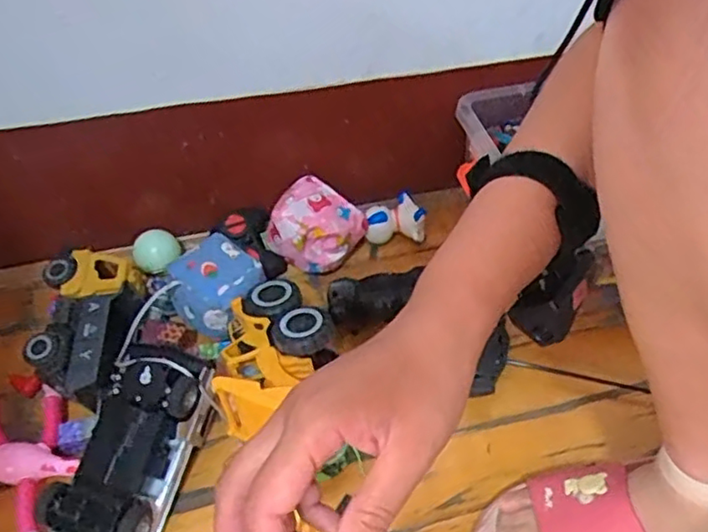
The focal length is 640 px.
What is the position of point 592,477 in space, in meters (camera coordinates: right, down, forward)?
(0.188, 0.166, 0.484)

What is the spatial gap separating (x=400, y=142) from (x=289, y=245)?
0.594 feet

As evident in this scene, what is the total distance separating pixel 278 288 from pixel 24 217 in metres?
0.306

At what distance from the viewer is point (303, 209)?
0.681m

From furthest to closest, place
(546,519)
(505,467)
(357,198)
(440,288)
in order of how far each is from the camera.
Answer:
1. (357,198)
2. (505,467)
3. (546,519)
4. (440,288)

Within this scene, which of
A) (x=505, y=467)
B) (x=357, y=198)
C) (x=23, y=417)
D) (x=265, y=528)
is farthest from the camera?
(x=357, y=198)

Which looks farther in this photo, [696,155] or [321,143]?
[321,143]

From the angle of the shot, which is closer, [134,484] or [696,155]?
[696,155]

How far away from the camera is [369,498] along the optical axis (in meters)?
0.260

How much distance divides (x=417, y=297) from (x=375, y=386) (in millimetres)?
62

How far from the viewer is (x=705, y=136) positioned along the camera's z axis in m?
0.173

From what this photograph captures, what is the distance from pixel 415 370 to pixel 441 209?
53.7 cm

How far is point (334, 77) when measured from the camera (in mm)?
630

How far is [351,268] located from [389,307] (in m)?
0.138

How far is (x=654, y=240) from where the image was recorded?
0.226 metres

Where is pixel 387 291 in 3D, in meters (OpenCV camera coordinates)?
(0.033, 0.026, 0.635)

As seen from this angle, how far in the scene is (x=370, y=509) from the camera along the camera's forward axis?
0.260 metres

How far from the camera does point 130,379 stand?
1.737 ft

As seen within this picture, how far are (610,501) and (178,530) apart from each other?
0.349 meters

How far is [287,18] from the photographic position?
1.653ft

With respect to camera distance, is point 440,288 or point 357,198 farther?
point 357,198

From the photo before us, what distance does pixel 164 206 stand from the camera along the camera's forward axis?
73.0 centimetres

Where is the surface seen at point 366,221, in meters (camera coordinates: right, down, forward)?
(0.015, -0.049, 0.715)
